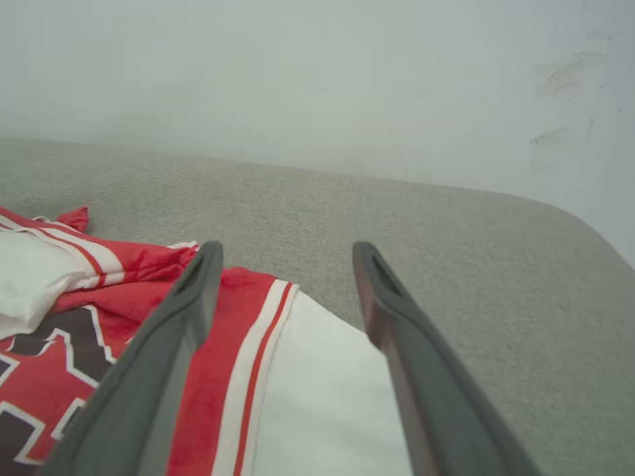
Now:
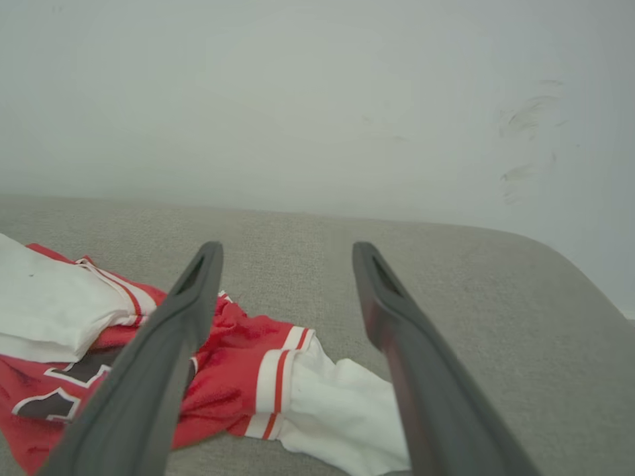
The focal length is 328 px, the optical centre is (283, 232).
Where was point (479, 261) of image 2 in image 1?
[506, 228]
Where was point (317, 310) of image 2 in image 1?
[327, 270]
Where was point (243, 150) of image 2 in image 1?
[251, 99]
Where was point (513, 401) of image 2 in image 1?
[542, 380]
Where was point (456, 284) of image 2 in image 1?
[481, 251]
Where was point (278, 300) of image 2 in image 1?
[285, 258]
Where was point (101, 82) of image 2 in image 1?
[98, 16]
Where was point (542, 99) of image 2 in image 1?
[587, 55]
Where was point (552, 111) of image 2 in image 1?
[597, 69]
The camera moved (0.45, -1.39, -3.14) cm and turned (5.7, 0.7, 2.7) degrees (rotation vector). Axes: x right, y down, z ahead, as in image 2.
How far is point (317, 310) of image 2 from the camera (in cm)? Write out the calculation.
Same point in image 1: (327, 270)
Lens distortion: small
Without the rotation = (327, 270) rotated by (-5.7, -0.7, -2.7) degrees = (326, 301)
Disparity in x = 326 - 317 = 9 px, too small to triangulate
Depth by eye ≈ 28.3 cm
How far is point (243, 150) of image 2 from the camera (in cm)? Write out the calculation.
Same point in image 1: (251, 99)
Lens distortion: small
Without the rotation = (251, 99) rotated by (-5.7, -0.7, -2.7) degrees = (243, 137)
Disparity in y = 137 - 150 = -13 px
Pixels from centre = 137 - 232 = -95 px
Depth = (focal length · move down - pixels from centre · move ahead) / disparity = (328 · (-1.39) - (-95) · (-3.14)) / (-13) = (-455.92 - 298.3) / (-13) = -754.22 / (-13) = 58.0 cm
